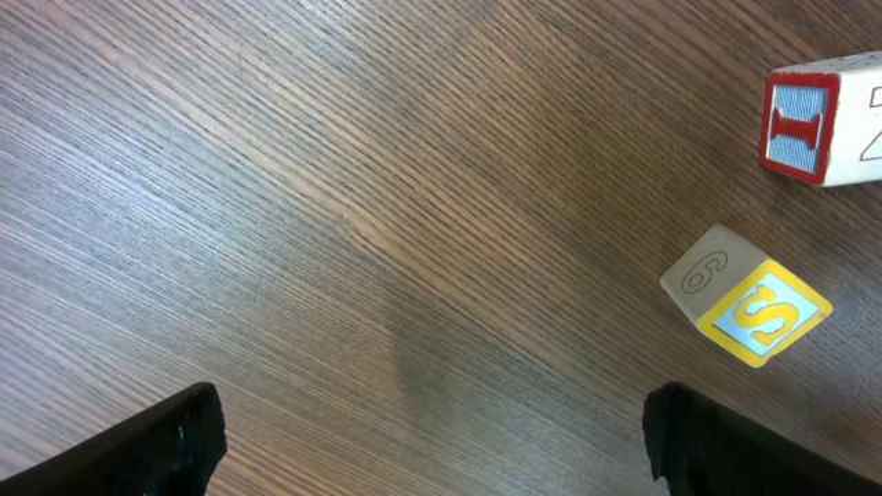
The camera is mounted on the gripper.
The three-part move needed to put the fingertips on the top cube seen at (x=822, y=116) is 10.2 cm to the right, 5.2 cm up and 5.0 cm forward.
The range from the camera to the pale wooden cube seen at (x=749, y=303) is 13.5 cm.
To bring the tool in line with the pale wooden cube seen at (x=749, y=303), nudge it right.
